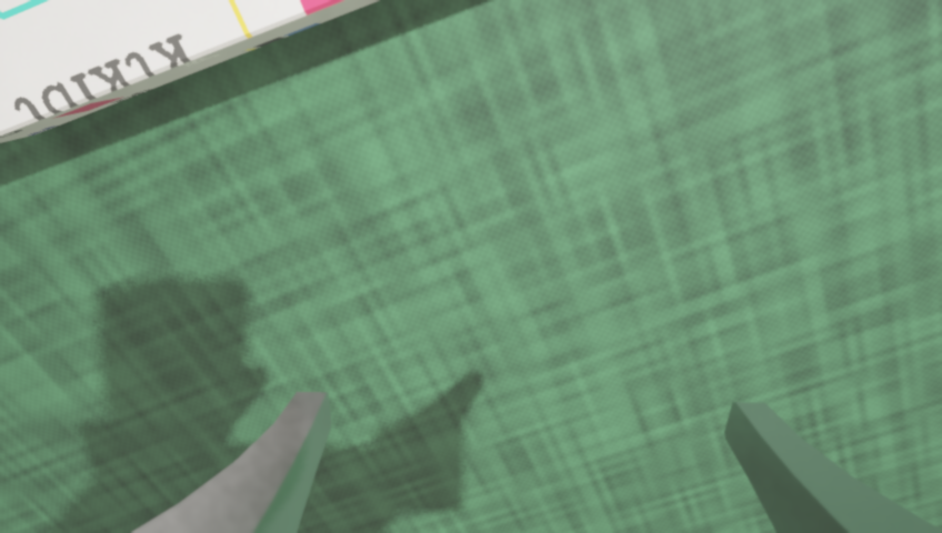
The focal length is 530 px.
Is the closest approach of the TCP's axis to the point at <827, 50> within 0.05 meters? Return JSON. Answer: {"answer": false}
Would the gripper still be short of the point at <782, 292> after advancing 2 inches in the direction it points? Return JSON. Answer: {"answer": true}
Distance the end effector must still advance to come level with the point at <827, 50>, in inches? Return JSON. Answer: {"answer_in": 3.3}
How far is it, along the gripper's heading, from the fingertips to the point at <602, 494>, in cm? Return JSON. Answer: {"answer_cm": 8.3}
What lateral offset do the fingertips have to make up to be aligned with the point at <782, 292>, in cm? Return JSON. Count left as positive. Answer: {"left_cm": -9.0}
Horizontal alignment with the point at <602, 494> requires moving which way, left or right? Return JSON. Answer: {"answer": "right"}
